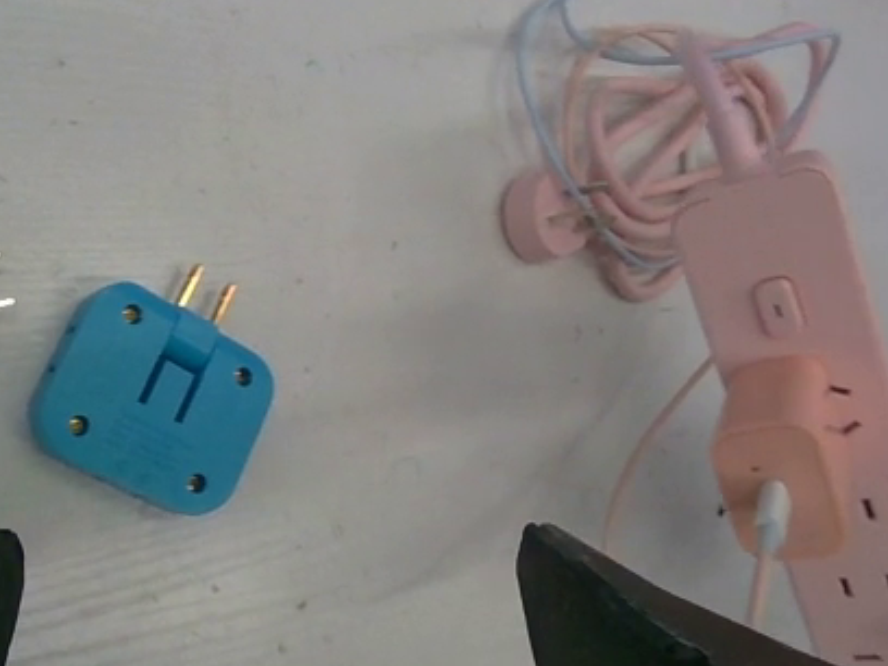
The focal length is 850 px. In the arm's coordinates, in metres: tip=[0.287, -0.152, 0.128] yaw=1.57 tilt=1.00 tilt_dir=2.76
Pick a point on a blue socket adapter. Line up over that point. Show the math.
Blue socket adapter: pixel (153, 401)
Spot straight below the gripper: (84, 497)
Gap right in the picture ≈ 0.015 m
Gap up in the picture ≈ 0.028 m
Picture right, in the arm's axes = (cos(yaw), sin(yaw)) = (cos(1.57), sin(1.57)) = (0.001, 1.000)
Picture up, in the arm's axes = (-sin(yaw), cos(yaw)) = (-1.000, 0.001)
Move = gap right × picture right + gap up × picture up = 0.015 × (0.001, 1.000) + 0.028 × (-1.000, 0.001) = (-0.028, 0.015) m
New position = tip + move = (0.287, -0.152) + (-0.028, 0.015) = (0.259, -0.137) m
Distance to move = √((-0.028)² + 0.015²) = 0.032 m
Lined up to begin with (within 0.02 m)? 0.032 ≥ 0.02, so no
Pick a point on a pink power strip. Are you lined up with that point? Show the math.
Pink power strip: pixel (767, 249)
Spot straight below the gripper: (84, 497)
Gap right in the picture ≈ 0.158 m
Gap up in the picture ≈ 0.071 m
Picture right, in the arm's axes = (cos(yaw), sin(yaw)) = (cos(1.57), sin(1.57)) = (0.001, 1.000)
Picture up, in the arm's axes = (-sin(yaw), cos(yaw)) = (-1.000, 0.001)
Move = gap right × picture right + gap up × picture up = 0.158 × (0.001, 1.000) + 0.071 × (-1.000, 0.001) = (-0.071, 0.158) m
New position = tip + move = (0.287, -0.152) + (-0.071, 0.158) = (0.216, 0.006) m
Distance to move = √((-0.071)² + 0.158²) = 0.173 m
Lined up (within 0.02 m)? 0.173 ≥ 0.02, so no
